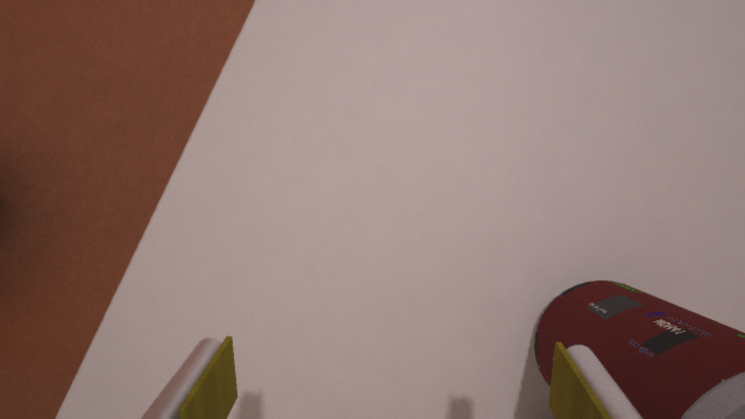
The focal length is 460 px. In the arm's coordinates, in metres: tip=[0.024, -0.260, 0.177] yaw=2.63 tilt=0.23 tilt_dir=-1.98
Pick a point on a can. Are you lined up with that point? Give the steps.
Can: pixel (650, 350)
Where the gripper would land: (396, 289)
Error right in the image ≈ 0.081 m
Error up in the image ≈ 0.000 m
Image right, in the arm's axes = (cos(yaw), sin(yaw)) = (cos(2.63), sin(2.63)) = (-0.872, 0.490)
Image up, in the arm's axes = (-sin(yaw), cos(yaw)) = (-0.490, -0.872)
Move = error right × image right + error up × image up = 0.081 × (-0.872, 0.490) + 0.000 × (-0.490, -0.872) = (-0.071, 0.040) m
New position = tip + move = (0.024, -0.260) + (-0.071, 0.040) = (-0.047, -0.220) m
Length of the move = √((-0.071)² + 0.040²) = 0.081 m
Lined up (within 0.02 m)? 0.081 ≥ 0.02, so no
